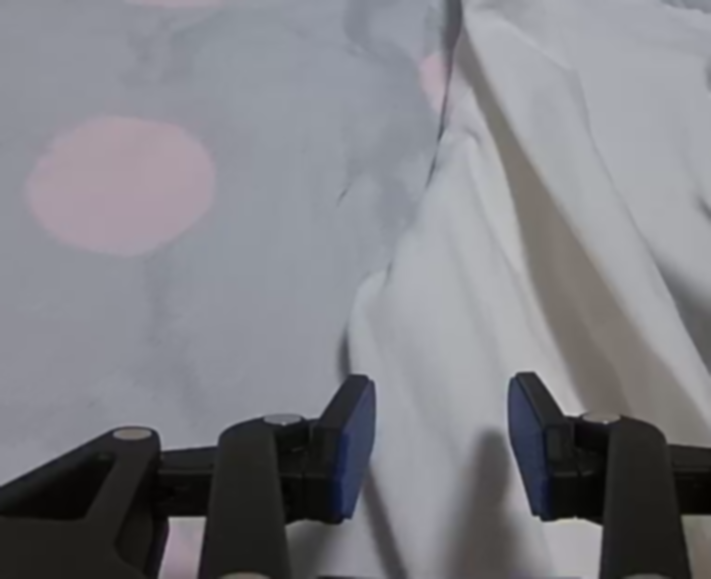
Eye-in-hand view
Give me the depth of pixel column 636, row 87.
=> 36.4 cm
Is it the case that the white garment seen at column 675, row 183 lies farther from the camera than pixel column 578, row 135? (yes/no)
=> yes
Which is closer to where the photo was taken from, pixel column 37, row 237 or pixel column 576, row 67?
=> pixel column 37, row 237
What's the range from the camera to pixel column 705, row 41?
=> 43.1 cm
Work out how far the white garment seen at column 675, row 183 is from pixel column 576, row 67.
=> 9.2 cm
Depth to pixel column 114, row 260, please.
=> 22.7 cm
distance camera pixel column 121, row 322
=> 21.5 cm
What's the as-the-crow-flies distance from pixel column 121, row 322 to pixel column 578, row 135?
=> 18.2 cm
